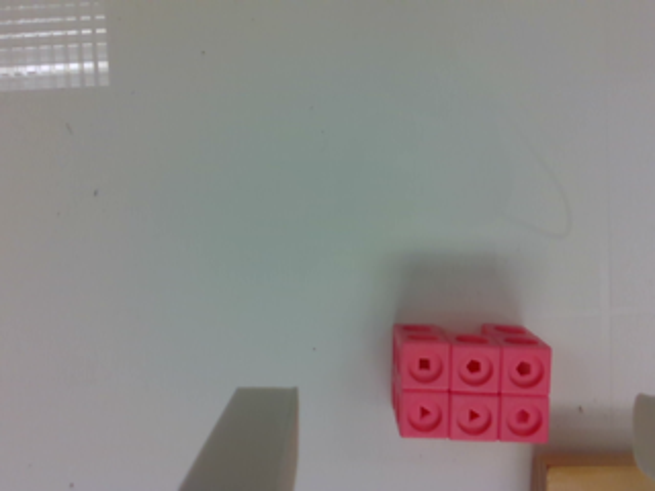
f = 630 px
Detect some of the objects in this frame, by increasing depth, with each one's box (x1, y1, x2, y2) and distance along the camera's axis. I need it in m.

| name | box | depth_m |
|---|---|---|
| pink plastic cube block | [448, 333, 499, 395] | 0.252 |
| pink plastic cube block | [393, 325, 450, 391] | 0.253 |
| pink plastic cube block | [495, 336, 553, 395] | 0.253 |
| pink plastic cube block | [450, 393, 499, 442] | 0.254 |
| pink plastic cube block | [395, 389, 450, 438] | 0.255 |
| pink plastic cube block | [499, 395, 549, 444] | 0.256 |
| pink plastic cube block | [481, 323, 534, 336] | 0.274 |

